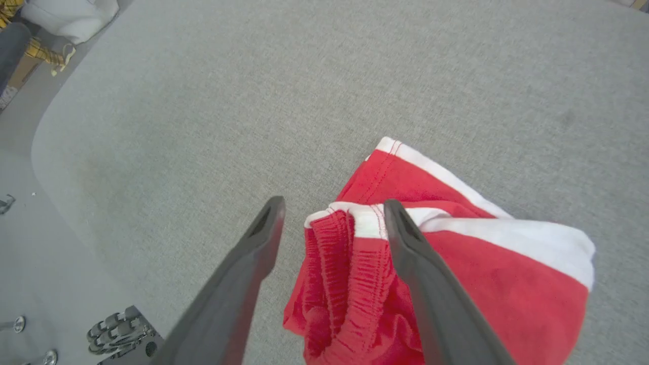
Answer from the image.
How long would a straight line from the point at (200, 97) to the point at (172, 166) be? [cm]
7.6 cm
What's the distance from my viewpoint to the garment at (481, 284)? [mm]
129 mm
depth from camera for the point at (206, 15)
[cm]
30.2 cm
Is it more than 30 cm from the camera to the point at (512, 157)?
No
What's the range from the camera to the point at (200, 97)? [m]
0.259 m
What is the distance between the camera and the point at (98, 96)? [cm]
31.6 cm
